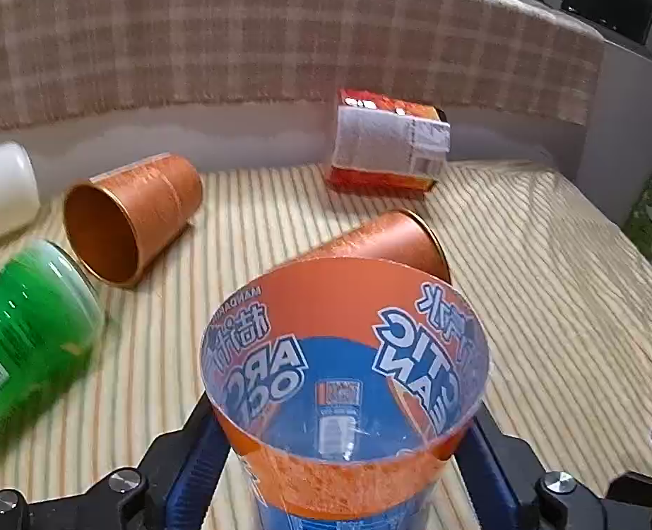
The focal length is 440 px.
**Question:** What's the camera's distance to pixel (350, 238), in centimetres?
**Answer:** around 23.0 cm

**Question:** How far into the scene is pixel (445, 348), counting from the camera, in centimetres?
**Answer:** around 11.5 cm

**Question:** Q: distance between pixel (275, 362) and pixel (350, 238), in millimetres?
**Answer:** around 116 mm

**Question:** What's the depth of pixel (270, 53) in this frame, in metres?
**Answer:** around 0.338 m

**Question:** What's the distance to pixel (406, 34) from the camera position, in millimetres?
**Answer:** around 358 mm

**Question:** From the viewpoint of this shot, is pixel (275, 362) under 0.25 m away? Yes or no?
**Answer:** yes

